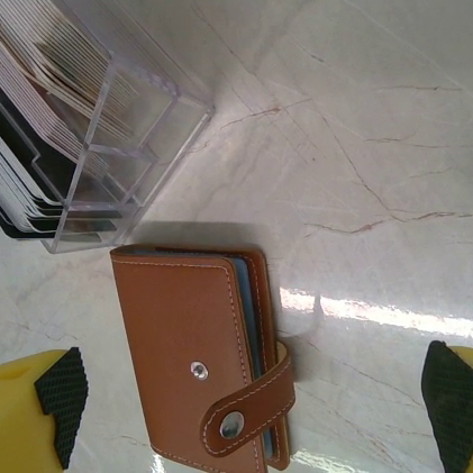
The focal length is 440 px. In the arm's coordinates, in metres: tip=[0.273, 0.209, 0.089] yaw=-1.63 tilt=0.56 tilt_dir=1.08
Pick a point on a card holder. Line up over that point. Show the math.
Card holder: at (214, 371)
Going straight down, the gripper lands at: (363, 255)
Error right in the picture: about -0.057 m
Error up in the picture: about -0.057 m
Picture right, in the arm's axes = (cos(yaw), sin(yaw)) = (cos(-1.63), sin(-1.63)) = (-0.059, -0.998)
Picture up, in the arm's axes = (-sin(yaw), cos(yaw)) = (0.998, -0.059)
Move = error right * picture right + error up * picture up = -0.057 * (-0.059, -0.998) + (-0.057) * (0.998, -0.059) = (-0.054, 0.060) m
New position = tip + move = (0.273, 0.209) + (-0.054, 0.060) = (0.219, 0.269) m
Distance to move = sqrt((-0.054)^2 + 0.060^2) = 0.081 m
Lined up already (within 0.02 m)? 0.081 >= 0.02, so no
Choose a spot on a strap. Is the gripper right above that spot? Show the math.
Strap: at (264, 400)
Going straight down, the gripper lands at: (363, 255)
Error right in the picture: about -0.028 m
Error up in the picture: about -0.055 m
Picture right, in the arm's axes = (cos(yaw), sin(yaw)) = (cos(-1.63), sin(-1.63)) = (-0.059, -0.998)
Picture up, in the arm's axes = (-sin(yaw), cos(yaw)) = (0.998, -0.059)
Move = error right * picture right + error up * picture up = -0.028 * (-0.059, -0.998) + (-0.055) * (0.998, -0.059) = (-0.053, 0.031) m
New position = tip + move = (0.273, 0.209) + (-0.053, 0.031) = (0.220, 0.240) m
Distance to move = sqrt((-0.053)^2 + 0.031^2) = 0.061 m
Lined up (within 0.02 m)? 0.061 >= 0.02, so no
